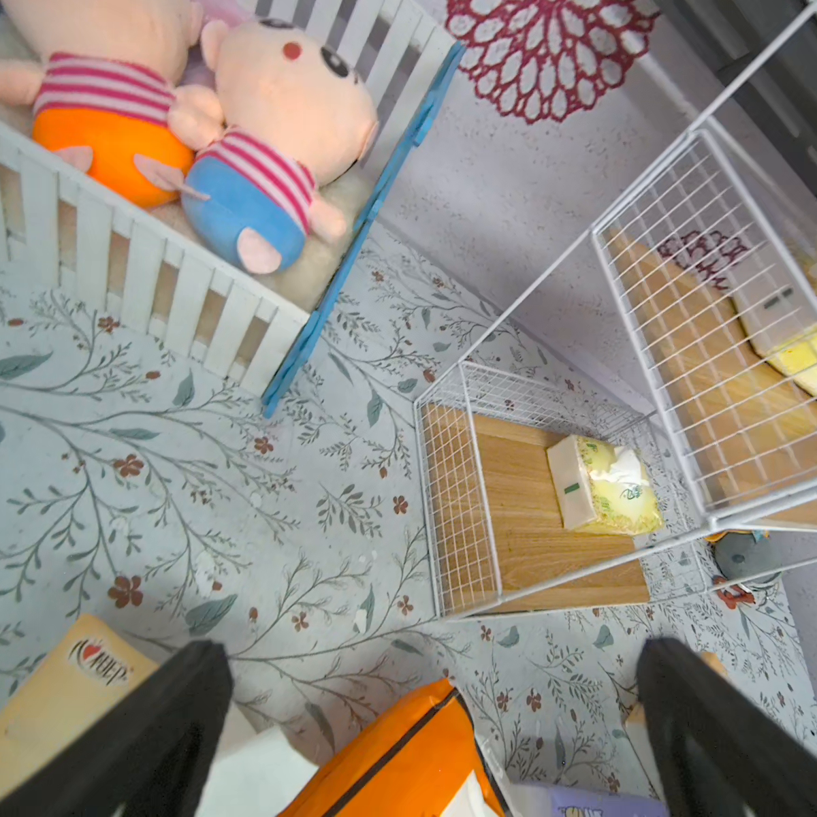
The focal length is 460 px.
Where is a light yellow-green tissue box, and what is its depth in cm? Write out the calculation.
Location: (602, 478)
Opposite edges: (557, 497), (648, 474)
Apparent span = √((648 - 557)² + (497 - 474)²) = 94 px
Physical span ≈ 10.5 cm
Distance from the camera = focal length × physical span / apparent span = 460 × 10.5 / 94 = 51.4 cm
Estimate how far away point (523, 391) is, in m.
0.588
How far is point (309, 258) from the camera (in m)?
0.376
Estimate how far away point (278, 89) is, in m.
0.305
